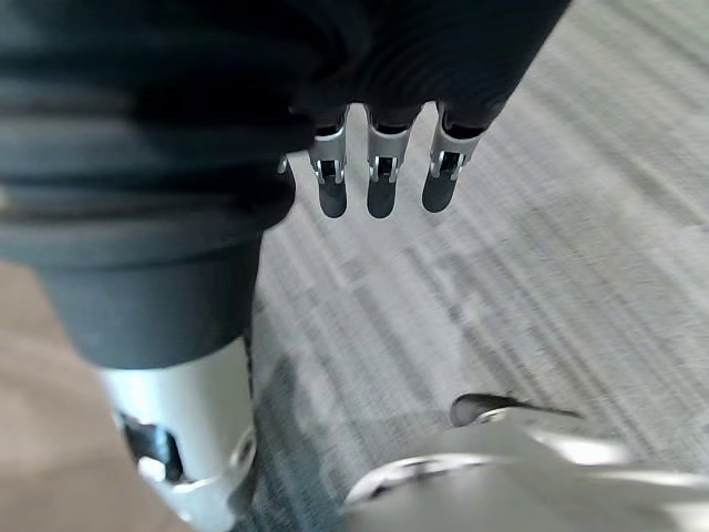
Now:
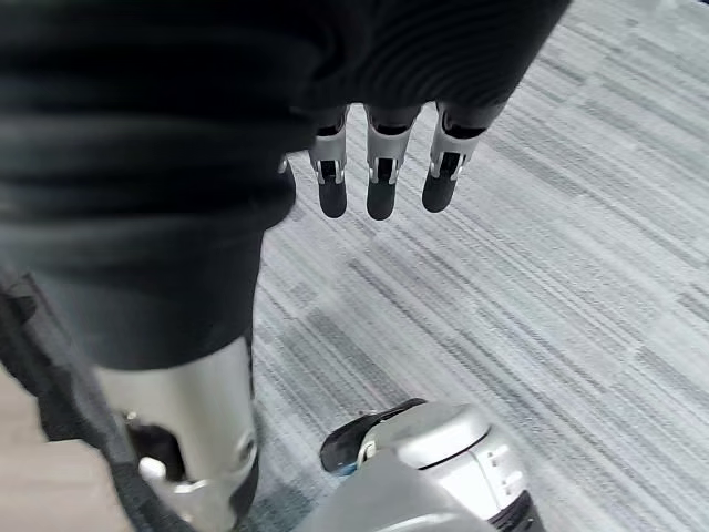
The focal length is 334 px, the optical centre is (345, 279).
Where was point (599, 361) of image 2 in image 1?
[702, 415]
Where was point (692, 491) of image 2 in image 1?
out of view
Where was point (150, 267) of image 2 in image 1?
on the gripper
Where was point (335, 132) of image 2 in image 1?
on the gripper
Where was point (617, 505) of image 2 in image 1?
out of view
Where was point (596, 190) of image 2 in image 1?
out of view
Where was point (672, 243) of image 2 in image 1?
out of view
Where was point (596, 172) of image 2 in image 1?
out of view
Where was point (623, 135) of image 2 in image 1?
out of view
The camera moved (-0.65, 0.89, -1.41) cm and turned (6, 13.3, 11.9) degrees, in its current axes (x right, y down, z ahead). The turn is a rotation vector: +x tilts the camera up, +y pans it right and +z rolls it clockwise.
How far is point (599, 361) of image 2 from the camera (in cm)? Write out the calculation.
In image 1: (702, 415)
Lens distortion: too large to triangulate
Depth by eye ≈ 52.2 cm
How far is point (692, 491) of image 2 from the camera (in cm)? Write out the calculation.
In image 1: out of view, so can't triangulate
Depth by eye ≈ 46.3 cm
